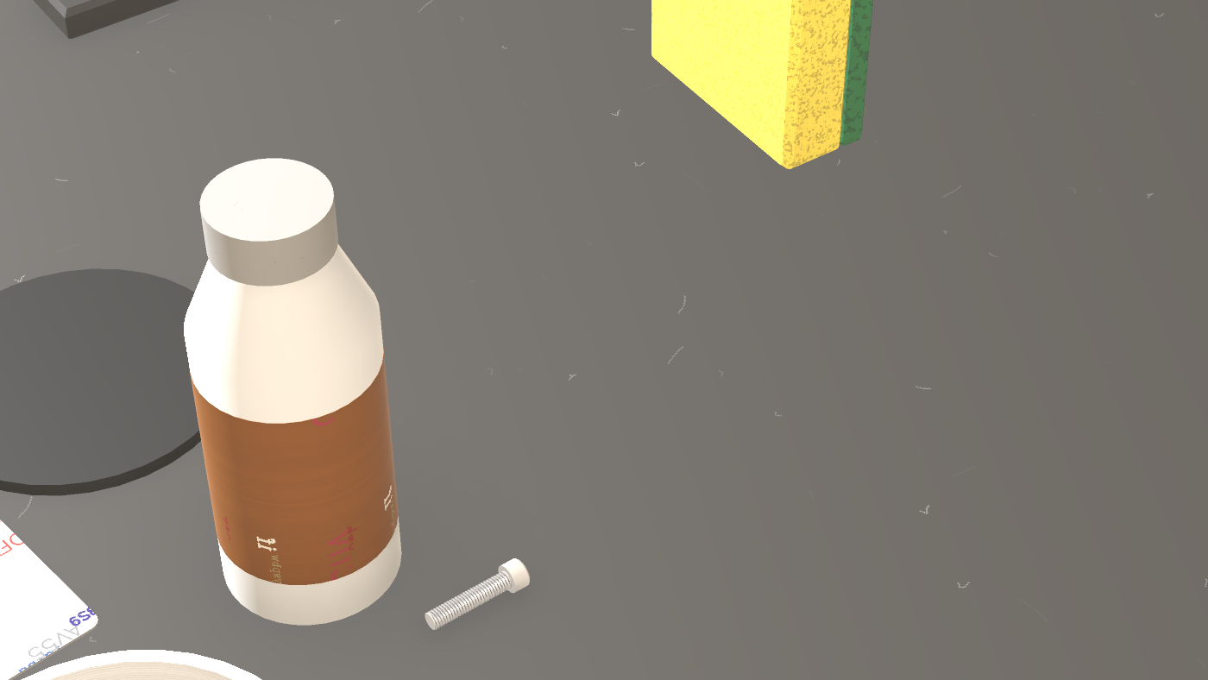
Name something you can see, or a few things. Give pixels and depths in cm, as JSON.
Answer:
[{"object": "bolt", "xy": [481, 593], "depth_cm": 59.1}]

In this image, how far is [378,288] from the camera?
0.688 metres

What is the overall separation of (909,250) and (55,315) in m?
0.250

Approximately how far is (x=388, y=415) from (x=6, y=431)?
12.7 cm

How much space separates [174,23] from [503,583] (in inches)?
11.15

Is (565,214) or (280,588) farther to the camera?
(565,214)

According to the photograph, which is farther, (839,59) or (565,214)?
(565,214)

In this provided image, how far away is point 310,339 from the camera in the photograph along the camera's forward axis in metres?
0.535

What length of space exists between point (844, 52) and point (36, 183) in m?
0.280

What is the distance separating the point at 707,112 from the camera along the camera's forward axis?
751mm

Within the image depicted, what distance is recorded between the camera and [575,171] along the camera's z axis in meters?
0.729

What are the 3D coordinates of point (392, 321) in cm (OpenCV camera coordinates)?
(-6.1, -0.5, 67.7)

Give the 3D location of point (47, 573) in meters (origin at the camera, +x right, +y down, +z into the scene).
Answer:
(-0.143, 0.060, 0.604)

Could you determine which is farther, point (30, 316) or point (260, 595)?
point (30, 316)

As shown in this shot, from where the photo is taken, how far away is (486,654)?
584mm

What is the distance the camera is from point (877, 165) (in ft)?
2.397

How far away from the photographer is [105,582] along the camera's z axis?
0.603 m

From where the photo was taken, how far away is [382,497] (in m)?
0.580
